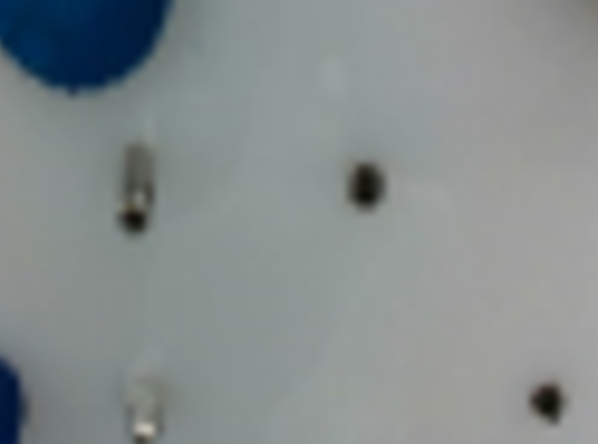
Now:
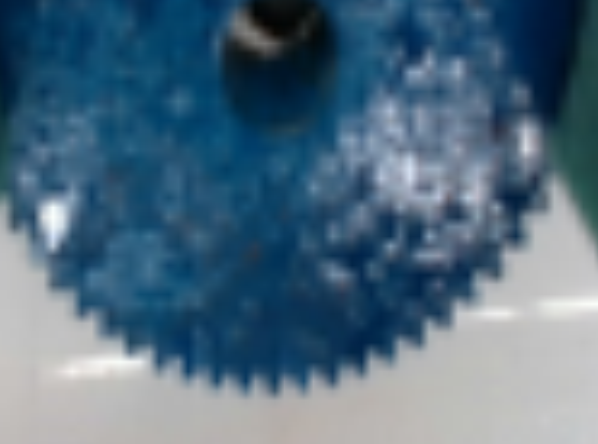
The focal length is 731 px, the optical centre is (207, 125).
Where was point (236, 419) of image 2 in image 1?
out of view
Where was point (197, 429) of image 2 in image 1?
out of view
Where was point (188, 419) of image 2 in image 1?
out of view
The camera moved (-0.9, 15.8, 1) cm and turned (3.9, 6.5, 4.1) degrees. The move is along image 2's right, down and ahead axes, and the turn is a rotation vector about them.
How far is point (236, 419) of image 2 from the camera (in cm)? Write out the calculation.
Match in image 1: out of view, so can't triangulate
Depth ≈ 37.8 cm
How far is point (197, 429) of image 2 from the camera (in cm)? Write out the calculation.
Match in image 1: out of view, so can't triangulate
Depth ≈ 37.9 cm
